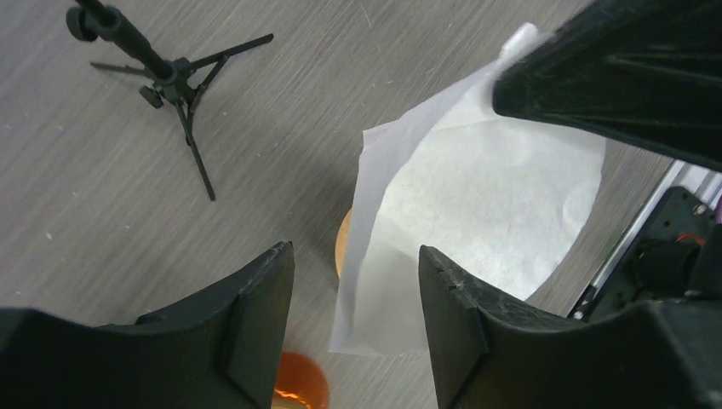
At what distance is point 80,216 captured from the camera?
1.231ft

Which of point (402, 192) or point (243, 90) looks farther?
point (243, 90)

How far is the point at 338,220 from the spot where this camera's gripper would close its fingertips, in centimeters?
24.9

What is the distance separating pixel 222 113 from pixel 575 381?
0.41 m

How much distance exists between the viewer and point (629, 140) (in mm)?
109

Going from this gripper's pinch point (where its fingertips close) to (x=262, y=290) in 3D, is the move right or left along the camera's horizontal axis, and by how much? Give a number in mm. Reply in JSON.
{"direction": "left", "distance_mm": 25}

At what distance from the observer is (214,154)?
1.281 feet

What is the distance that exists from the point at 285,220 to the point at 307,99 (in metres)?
0.13

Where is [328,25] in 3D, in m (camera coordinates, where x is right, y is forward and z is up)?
(-0.036, 0.410, 0.202)

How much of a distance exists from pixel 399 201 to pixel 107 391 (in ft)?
0.35

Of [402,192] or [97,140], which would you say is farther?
[97,140]

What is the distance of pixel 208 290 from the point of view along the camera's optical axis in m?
0.10

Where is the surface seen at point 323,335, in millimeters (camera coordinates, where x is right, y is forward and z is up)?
(-39, 388, -136)

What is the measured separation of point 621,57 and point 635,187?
1.366 feet

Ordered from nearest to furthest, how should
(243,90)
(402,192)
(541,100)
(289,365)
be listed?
(541,100) → (402,192) → (289,365) → (243,90)

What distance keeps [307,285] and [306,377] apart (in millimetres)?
91

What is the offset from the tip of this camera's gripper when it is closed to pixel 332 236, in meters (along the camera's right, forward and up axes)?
(-0.028, 0.246, -0.014)

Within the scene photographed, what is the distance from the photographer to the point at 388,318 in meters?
0.15

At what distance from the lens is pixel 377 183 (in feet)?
0.46

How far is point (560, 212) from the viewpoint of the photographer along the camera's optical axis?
0.454 ft

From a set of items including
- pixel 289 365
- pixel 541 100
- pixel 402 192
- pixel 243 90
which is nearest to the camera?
pixel 541 100

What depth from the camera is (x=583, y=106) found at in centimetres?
11.3

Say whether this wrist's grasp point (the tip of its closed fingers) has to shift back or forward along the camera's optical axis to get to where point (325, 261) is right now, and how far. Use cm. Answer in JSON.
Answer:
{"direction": "forward", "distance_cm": 24.4}

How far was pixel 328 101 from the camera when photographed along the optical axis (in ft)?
1.33

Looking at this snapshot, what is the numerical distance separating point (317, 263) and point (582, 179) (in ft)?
0.98

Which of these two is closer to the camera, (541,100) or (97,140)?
(541,100)

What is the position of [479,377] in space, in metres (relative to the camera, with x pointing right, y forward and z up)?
(0.024, 0.074, -0.034)
